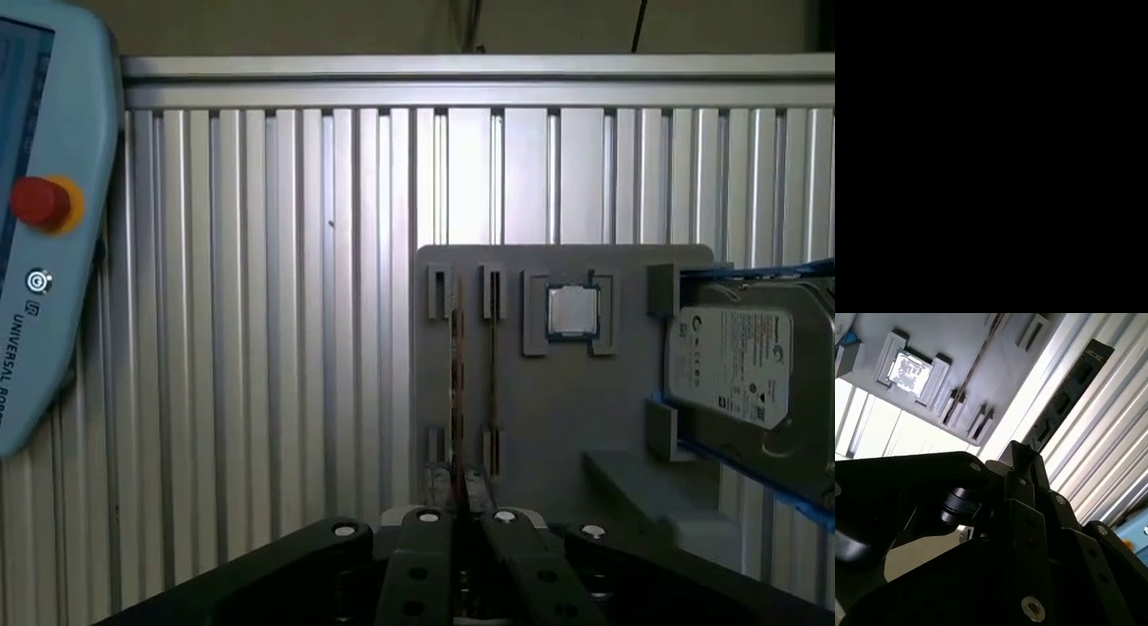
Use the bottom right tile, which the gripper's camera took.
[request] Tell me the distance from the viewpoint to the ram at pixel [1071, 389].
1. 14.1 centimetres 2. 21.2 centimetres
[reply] 1. 14.1 centimetres
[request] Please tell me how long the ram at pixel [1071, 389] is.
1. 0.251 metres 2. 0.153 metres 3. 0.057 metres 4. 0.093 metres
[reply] 3. 0.057 metres
